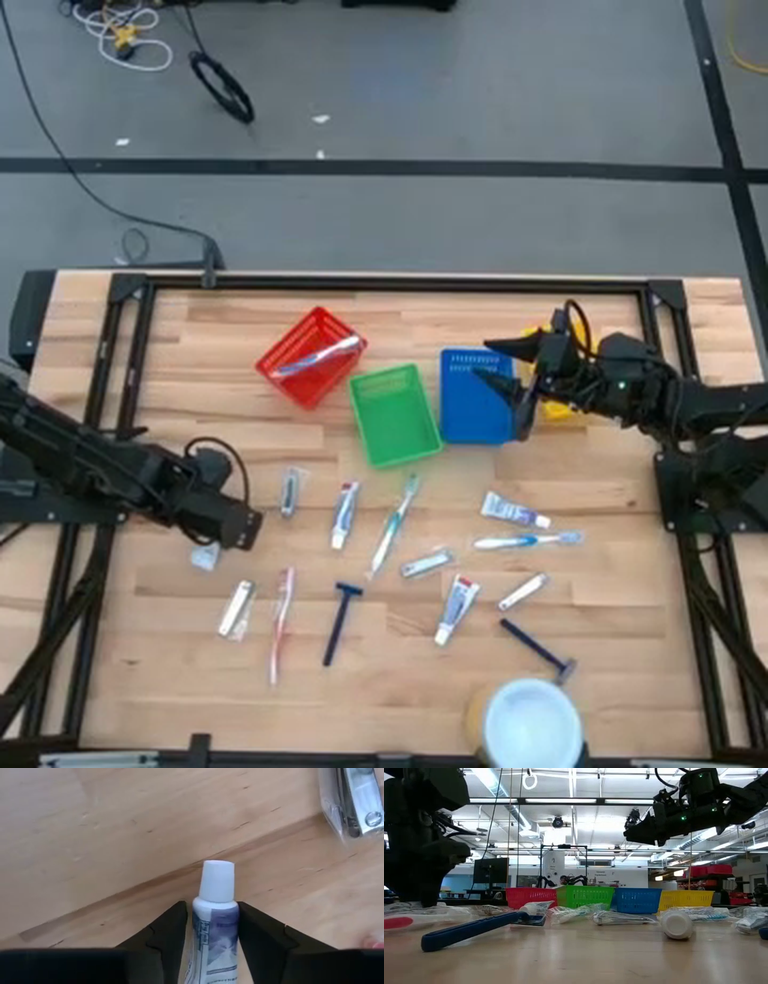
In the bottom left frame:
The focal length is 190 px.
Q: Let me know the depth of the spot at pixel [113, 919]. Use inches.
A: approximately 4.1 inches
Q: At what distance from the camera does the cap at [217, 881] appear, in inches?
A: approximately 3.6 inches
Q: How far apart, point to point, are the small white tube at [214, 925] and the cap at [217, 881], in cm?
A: approximately 2.0 centimeters
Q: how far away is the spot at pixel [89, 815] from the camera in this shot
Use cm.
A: approximately 9.2 centimeters
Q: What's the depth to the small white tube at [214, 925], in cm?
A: approximately 9.0 centimeters
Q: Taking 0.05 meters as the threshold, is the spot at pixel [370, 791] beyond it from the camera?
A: yes
